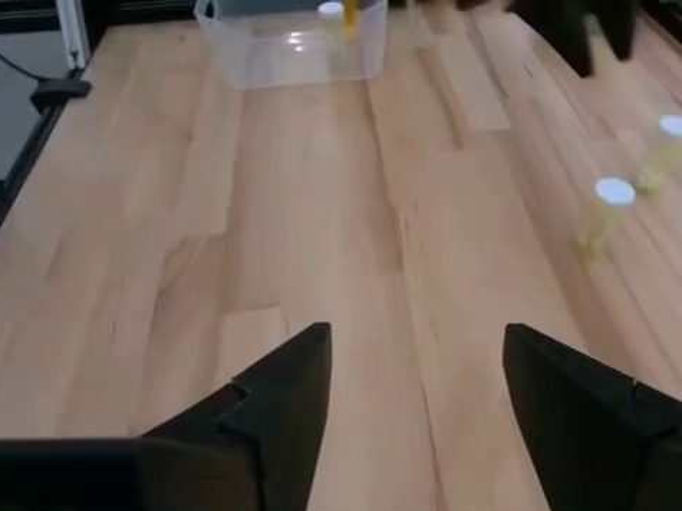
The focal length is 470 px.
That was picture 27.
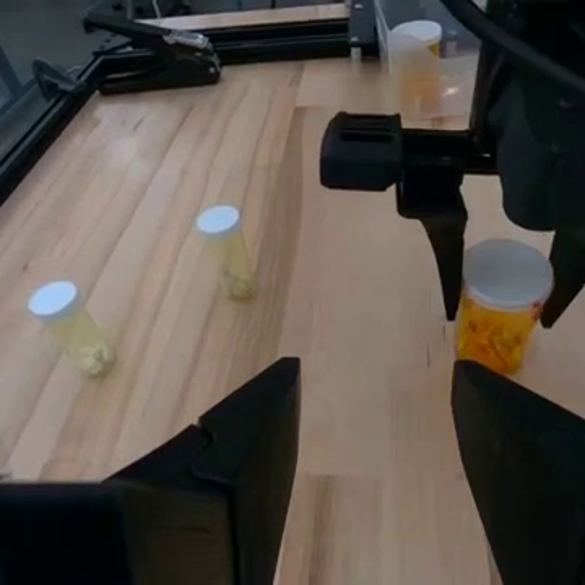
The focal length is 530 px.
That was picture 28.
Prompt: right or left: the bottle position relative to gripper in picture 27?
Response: right

